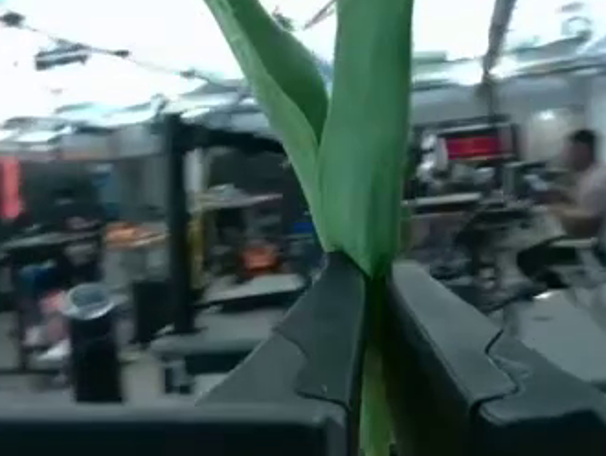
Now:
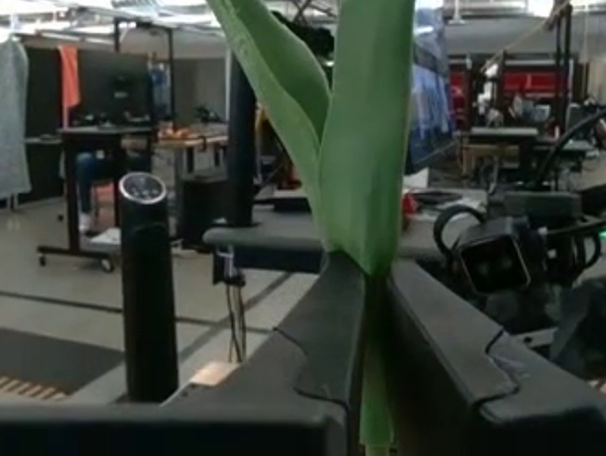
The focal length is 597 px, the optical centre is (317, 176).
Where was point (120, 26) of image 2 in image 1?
[61, 132]
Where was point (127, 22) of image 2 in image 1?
[68, 128]
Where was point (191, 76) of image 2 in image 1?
[137, 174]
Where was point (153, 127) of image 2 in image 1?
[100, 231]
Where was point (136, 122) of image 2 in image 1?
[82, 228]
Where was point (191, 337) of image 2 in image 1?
hidden
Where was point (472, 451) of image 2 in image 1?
on the gripper
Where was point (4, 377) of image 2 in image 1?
out of view
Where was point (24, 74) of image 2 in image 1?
out of view
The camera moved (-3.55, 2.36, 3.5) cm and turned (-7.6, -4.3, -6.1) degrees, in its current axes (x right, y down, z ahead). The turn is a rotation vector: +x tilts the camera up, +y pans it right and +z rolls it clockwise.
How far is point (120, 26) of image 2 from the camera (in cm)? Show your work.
Match in image 1: (61, 132)
Lens distortion: small
With the camera's turn undone = (61, 132) rotated by (7.6, 4.3, 6.1) degrees = (118, 29)
Parallax in y = 29 - 26 = 3 px, too small to triangulate
Estimated depth ~ 509.6 cm
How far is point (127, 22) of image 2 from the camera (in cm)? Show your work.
Match in image 1: (68, 128)
Lens distortion: small
With the camera's turn undone = (68, 128) rotated by (7.6, 4.3, 6.1) degrees = (125, 26)
Parallax in y = 26 - 22 = 4 px, too small to triangulate
Estimated depth ~ 507.8 cm
